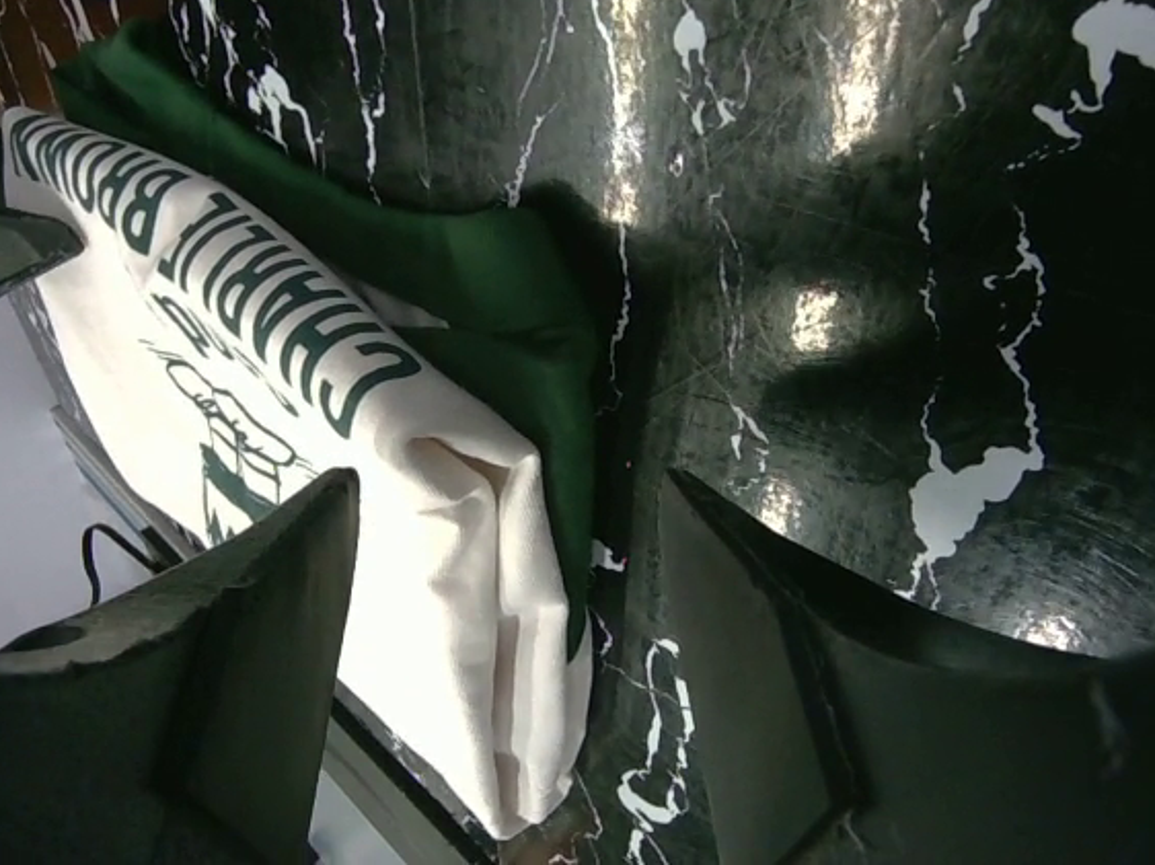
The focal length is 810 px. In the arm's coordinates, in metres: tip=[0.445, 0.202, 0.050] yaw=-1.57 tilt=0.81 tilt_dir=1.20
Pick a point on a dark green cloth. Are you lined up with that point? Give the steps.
Dark green cloth: pixel (518, 342)
Where the gripper would land, going straight down: (605, 417)
Error right in the picture ≈ -0.019 m
Error up in the picture ≈ 0.013 m
Picture right, in the arm's axes = (cos(yaw), sin(yaw)) = (cos(-1.57), sin(-1.57)) = (0.001, -1.000)
Picture up, in the arm's axes = (-sin(yaw), cos(yaw)) = (1.000, 0.001)
Move = error right × picture right + error up × picture up = -0.019 × (0.001, -1.000) + 0.013 × (1.000, 0.001) = (0.013, 0.019) m
Target = tip + move = (0.445, 0.202) + (0.013, 0.019) = (0.458, 0.221) m
Distance to move = √(0.013² + 0.019²) = 0.023 m
Lined up (within 0.02 m)? 0.023 ≥ 0.02, so no
